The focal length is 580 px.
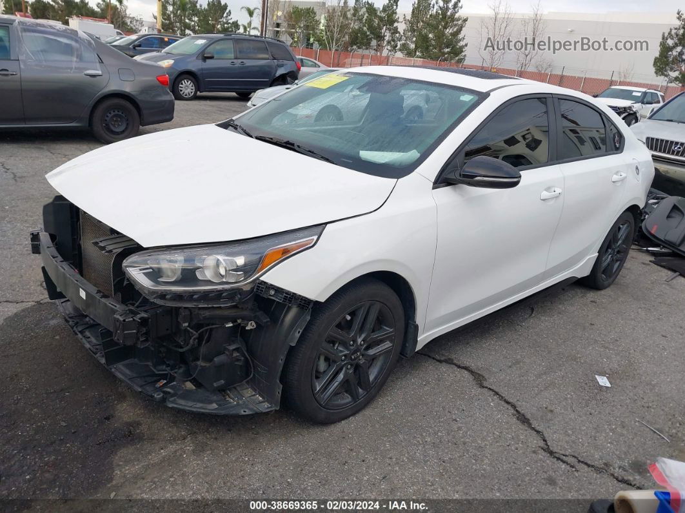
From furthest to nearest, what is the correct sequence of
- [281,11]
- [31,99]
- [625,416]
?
[281,11] → [31,99] → [625,416]

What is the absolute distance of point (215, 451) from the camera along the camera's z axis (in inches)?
107

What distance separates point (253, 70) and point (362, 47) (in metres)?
35.5

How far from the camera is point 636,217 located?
5184 millimetres

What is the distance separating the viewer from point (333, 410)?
294 centimetres

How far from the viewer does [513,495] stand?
8.79ft

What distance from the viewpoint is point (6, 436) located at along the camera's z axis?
2648mm

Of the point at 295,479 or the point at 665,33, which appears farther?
the point at 665,33

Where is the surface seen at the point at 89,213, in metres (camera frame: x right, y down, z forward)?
(-1.17, -0.20, 2.70)

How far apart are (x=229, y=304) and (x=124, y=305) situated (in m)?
0.49

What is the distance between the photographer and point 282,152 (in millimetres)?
3250

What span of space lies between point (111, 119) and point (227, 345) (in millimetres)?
6771

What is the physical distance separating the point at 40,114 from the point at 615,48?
46928 mm

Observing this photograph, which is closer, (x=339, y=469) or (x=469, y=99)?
(x=339, y=469)

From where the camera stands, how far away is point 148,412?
2.92 metres

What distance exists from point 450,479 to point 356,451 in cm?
46

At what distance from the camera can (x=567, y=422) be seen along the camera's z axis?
3.29 m

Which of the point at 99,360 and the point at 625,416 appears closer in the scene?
the point at 99,360

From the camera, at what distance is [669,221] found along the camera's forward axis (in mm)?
6582

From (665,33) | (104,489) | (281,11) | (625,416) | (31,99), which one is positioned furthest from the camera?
(281,11)

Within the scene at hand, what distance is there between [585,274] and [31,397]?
4.07 meters

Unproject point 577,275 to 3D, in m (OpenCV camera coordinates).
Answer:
(1.88, 0.15, 4.68)

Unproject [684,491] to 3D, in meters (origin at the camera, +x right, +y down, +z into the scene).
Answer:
(1.26, 0.86, 2.15)
